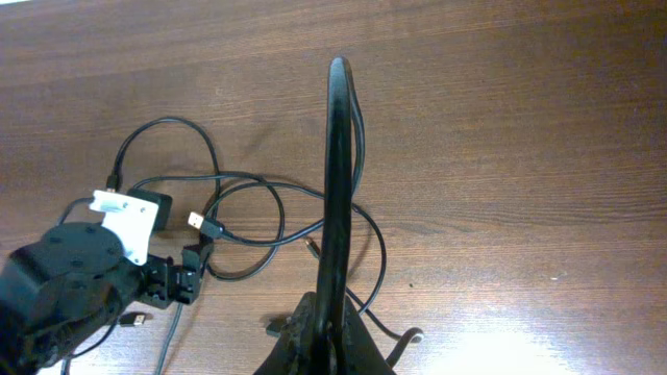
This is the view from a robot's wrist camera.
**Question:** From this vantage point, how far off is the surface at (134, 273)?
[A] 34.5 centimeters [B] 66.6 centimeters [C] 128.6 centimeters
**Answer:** [A] 34.5 centimeters

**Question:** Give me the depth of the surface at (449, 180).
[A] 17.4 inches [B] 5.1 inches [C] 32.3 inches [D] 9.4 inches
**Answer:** [A] 17.4 inches

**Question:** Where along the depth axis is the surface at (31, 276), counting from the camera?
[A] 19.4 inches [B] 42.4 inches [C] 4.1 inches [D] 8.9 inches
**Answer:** [D] 8.9 inches

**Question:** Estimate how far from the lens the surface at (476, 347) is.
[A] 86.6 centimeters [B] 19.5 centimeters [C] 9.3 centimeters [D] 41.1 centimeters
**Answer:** [D] 41.1 centimeters

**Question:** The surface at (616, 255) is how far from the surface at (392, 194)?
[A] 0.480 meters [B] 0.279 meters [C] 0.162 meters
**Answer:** [B] 0.279 meters

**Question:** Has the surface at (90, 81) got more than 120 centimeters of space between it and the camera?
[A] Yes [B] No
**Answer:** [B] No

